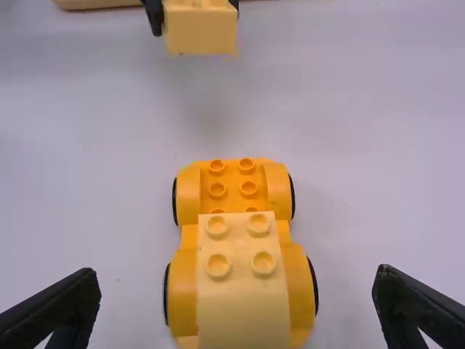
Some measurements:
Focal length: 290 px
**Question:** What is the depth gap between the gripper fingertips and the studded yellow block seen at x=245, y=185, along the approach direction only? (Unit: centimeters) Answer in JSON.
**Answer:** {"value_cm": 6.0}

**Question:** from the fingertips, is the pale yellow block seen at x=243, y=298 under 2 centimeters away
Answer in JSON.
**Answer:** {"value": true}

